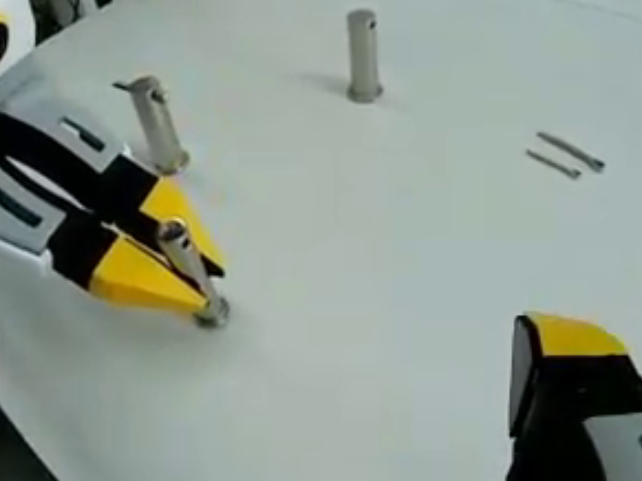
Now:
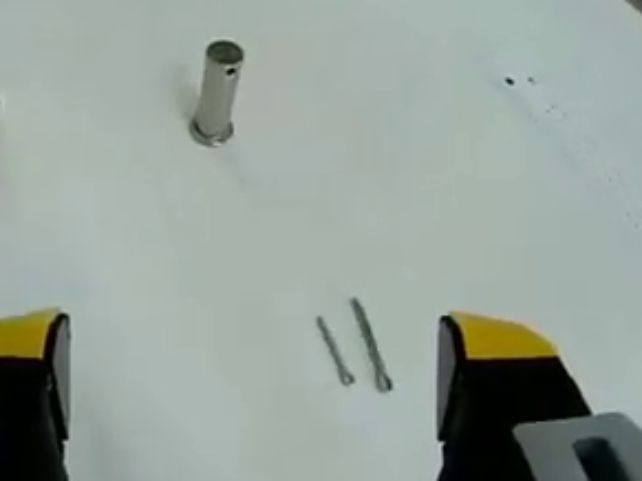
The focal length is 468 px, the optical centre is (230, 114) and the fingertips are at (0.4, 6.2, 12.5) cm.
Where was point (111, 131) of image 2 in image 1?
[295, 126]
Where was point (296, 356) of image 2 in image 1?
[533, 178]
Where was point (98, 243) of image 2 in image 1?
[349, 192]
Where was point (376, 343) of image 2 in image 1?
[572, 147]
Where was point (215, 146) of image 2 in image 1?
[375, 101]
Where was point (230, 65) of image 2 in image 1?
[370, 20]
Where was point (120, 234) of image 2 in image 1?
[360, 178]
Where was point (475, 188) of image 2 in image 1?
[551, 48]
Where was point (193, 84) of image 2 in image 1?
[327, 71]
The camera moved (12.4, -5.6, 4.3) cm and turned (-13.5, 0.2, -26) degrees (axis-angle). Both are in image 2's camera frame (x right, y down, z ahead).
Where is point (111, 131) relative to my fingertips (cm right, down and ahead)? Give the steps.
Same point in image 1: (295, 126)
Lens distortion: small
With the camera's turn undone = (295, 126) rotated by (13.5, -0.2, 26) degrees = (307, 46)
Shift in x = 307 - 111 = 196 px
Pixels from centre = 307 - 230 = 77 px
Depth = (focal length * move right - pixels from centre * move ahead) / shift = (468 * 12.4 - 77 * 4.3) / 196 = (5803.2 - 331.1) / 196 = 5472.1 / 196 = 27.9 cm
Right of the camera ≈ -7.3 cm
Down from the camera ≈ 1.0 cm
Offset = (right, down, depth) - fingertips = (-7.3, 1.0, 27.9) - (0.4, 6.2, 12.5) = (-7.7, -5.2, 15.4) cm
If I closed now, would that point be between the fingertips? no
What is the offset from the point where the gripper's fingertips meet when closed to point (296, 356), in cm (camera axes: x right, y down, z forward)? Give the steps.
Same point in image 1: (533, 178)
Lens distortion: too large to triangulate
Estimated depth ≈ 20.2 cm
Right of the camera ≈ 3.2 cm
Down from the camera ≈ 11.6 cm
Offset = (right, down, depth) - fingertips = (3.2, 11.6, 20.2) - (0.4, 6.2, 12.5) = (2.8, 5.4, 7.7) cm
If I closed now, would that point be between the fingertips? no
